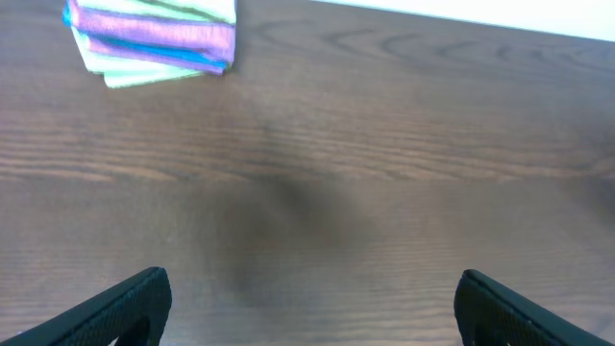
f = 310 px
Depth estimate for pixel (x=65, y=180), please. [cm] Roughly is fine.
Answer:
30
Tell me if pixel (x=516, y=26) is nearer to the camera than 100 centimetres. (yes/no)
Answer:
Yes.
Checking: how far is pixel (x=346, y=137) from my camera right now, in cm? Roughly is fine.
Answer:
40
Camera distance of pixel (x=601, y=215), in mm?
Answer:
431
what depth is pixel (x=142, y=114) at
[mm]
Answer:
354
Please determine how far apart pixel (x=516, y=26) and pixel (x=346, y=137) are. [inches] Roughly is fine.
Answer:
21
